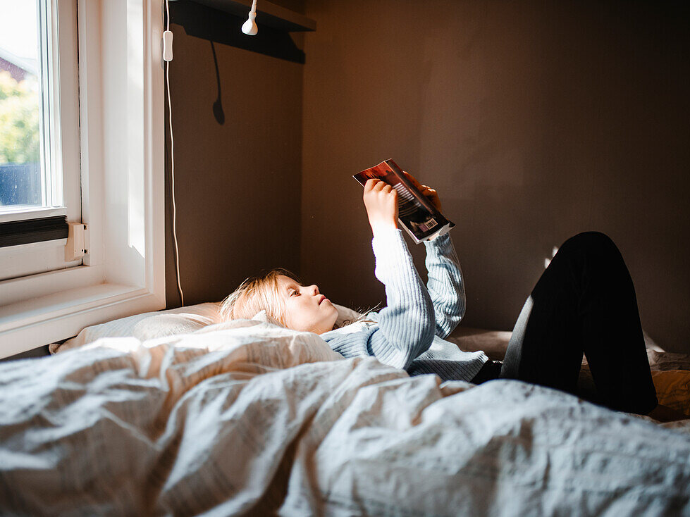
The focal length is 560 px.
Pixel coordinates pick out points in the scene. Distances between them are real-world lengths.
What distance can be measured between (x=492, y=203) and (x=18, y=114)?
60.0 inches

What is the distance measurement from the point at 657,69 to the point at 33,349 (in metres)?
2.01

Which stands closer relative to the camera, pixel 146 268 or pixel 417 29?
pixel 146 268

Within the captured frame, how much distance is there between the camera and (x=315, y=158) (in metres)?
2.33

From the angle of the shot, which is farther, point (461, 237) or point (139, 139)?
point (461, 237)

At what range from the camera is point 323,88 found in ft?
7.49

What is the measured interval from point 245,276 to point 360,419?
53.8 inches

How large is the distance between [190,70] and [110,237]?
555mm

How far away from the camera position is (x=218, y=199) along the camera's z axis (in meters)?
1.87

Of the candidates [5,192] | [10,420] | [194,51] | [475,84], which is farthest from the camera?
[475,84]

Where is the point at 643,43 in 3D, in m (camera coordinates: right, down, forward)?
(0.97, -0.70, 1.83)

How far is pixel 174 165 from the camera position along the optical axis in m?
1.67

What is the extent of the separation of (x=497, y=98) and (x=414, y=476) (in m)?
1.66

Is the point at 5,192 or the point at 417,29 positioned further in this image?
the point at 417,29

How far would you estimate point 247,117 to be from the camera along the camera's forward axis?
198 centimetres

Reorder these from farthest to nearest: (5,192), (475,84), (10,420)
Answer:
(475,84) → (5,192) → (10,420)

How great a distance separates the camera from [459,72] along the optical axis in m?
2.06

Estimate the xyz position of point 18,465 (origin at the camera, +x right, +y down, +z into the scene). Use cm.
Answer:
(-35, 22, 60)

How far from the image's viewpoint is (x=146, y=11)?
1.50m

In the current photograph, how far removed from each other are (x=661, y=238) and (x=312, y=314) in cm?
123

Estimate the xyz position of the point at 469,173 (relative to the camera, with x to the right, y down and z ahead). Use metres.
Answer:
(0.46, -0.32, 2.10)

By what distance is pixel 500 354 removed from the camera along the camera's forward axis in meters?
1.90

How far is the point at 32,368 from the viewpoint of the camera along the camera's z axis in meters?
0.76
